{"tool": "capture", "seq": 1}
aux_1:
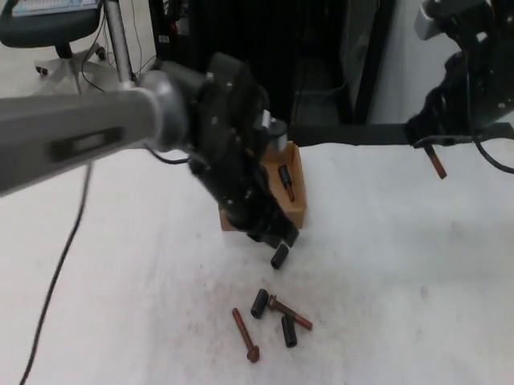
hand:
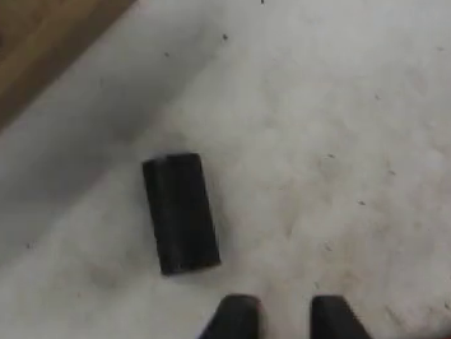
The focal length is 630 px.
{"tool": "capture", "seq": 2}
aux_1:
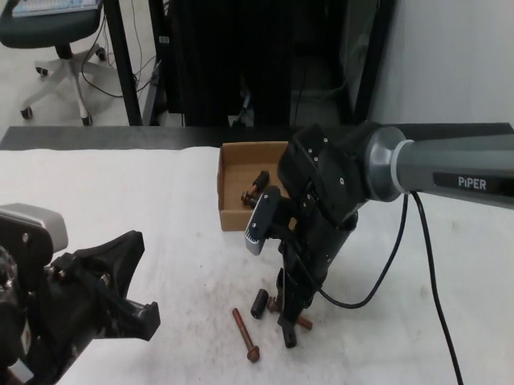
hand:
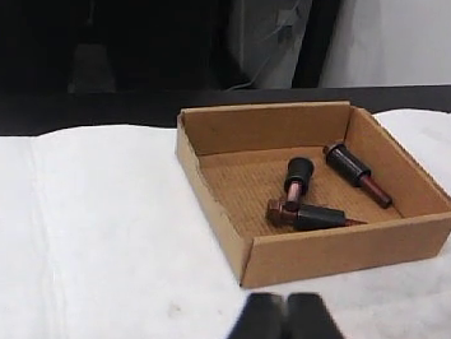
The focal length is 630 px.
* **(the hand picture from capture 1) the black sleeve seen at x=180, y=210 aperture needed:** 1.9 cm
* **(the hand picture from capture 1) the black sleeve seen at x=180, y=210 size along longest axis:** 3.8 cm
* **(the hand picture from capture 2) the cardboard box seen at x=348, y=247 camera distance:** 39.5 cm
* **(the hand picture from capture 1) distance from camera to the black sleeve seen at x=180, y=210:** 19.9 cm
